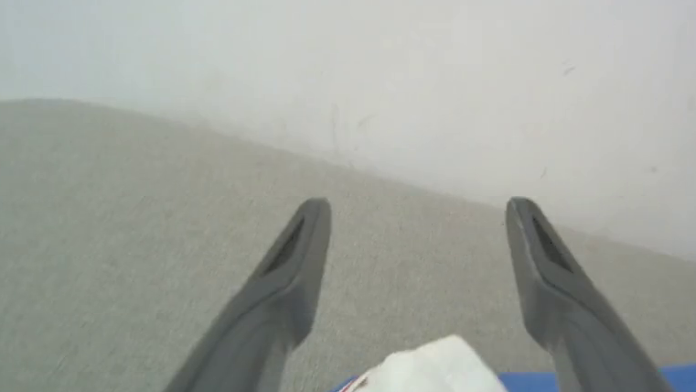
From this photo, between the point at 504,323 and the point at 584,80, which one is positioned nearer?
the point at 504,323

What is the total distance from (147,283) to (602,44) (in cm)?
44.3

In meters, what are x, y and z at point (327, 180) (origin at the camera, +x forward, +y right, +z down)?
(0.425, -0.017, -0.014)

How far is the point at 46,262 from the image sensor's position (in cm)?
29.5

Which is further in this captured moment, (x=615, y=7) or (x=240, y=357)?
(x=615, y=7)

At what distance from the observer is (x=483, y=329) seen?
0.953 ft

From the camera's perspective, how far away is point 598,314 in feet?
0.223

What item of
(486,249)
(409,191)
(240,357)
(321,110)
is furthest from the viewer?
(321,110)

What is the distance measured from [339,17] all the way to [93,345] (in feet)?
1.141

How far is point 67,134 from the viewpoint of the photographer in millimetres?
418

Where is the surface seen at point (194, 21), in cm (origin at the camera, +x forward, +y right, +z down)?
(49.5, -16.1, -18.4)

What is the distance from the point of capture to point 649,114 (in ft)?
1.462

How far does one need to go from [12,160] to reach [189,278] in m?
0.187

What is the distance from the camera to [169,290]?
0.943 feet

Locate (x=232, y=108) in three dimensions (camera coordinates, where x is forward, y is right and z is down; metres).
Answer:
(0.546, -0.131, -0.101)

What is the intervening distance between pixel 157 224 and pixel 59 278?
6.5 centimetres

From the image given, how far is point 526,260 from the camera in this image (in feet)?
0.275

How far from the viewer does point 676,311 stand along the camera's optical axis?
1.126 feet

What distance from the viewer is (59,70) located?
55.8 cm

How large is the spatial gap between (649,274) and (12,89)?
729 millimetres

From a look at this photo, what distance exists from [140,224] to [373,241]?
158 mm

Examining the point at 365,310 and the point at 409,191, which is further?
the point at 409,191

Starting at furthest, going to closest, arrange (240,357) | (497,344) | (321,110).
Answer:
1. (321,110)
2. (497,344)
3. (240,357)
